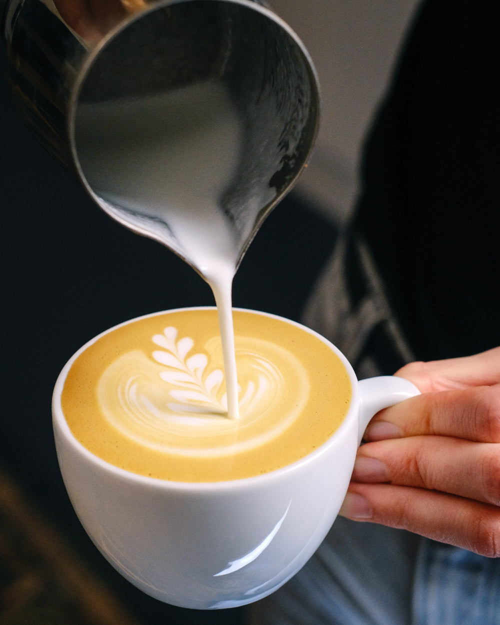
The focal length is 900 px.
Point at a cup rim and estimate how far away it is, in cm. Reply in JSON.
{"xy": [202, 486], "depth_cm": 28.0}
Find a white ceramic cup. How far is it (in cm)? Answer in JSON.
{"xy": [220, 513], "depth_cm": 28.3}
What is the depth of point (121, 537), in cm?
29.7
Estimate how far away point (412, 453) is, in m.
0.353
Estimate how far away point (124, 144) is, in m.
0.302
